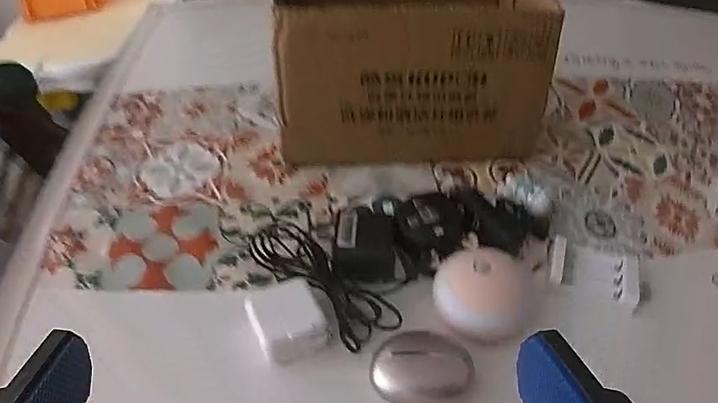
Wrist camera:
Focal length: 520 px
With a close-up lens at one fixed working distance, which of the cardboard box located at (x=424, y=53) or the white square power adapter would take more scanning to image completely?
the cardboard box
Someone mistakenly called the smaller of these two the bigger one. Which did they call bigger, the white square power adapter or the cardboard box located at (x=424, y=53)?
the white square power adapter
